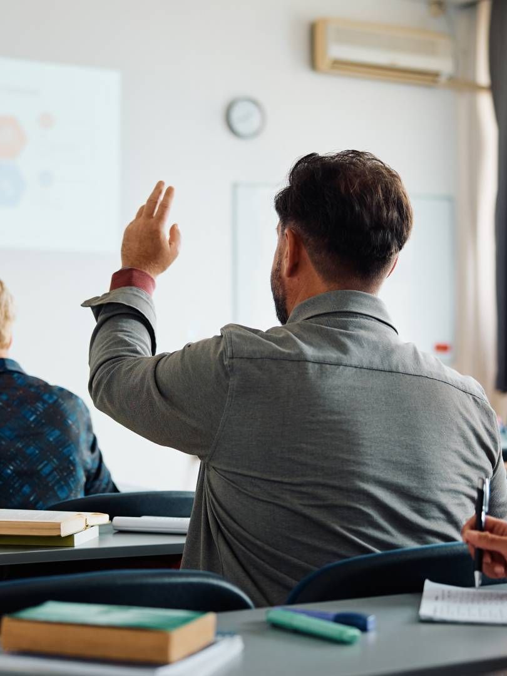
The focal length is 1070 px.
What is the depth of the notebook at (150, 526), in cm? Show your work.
Endpoints: (111, 522), (188, 526)
Physical span: about 16.1 cm
Span in the image = sqrt((188 - 111)^2 + (526 - 522)^2) = 77 px
Depth = focal length * physical span / span in the image = 1070 * 16.1 / 77 = 223.7 cm
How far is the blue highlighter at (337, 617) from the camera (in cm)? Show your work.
Endpoints: (287, 608), (368, 632)
Physical span: about 9.8 cm
Span in the image = sqrt((368 - 287)^2 + (632 - 608)^2) = 84 px
Depth = focal length * physical span / span in the image = 1070 * 9.8 / 84 = 124.8 cm
